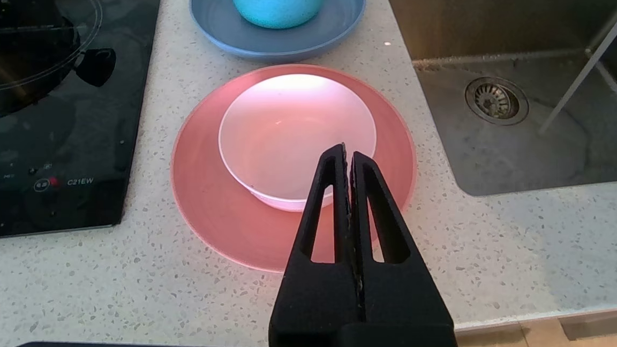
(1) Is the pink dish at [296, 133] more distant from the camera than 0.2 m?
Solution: yes
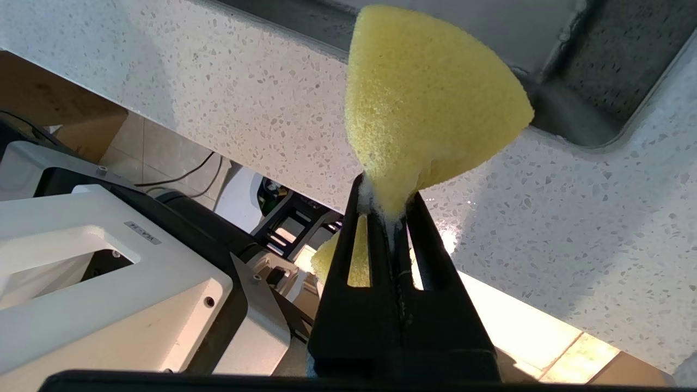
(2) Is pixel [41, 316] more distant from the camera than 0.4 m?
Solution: no
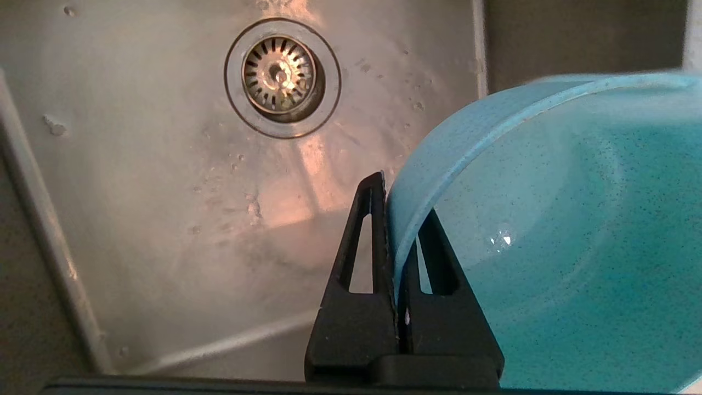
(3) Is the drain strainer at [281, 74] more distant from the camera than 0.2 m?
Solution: yes
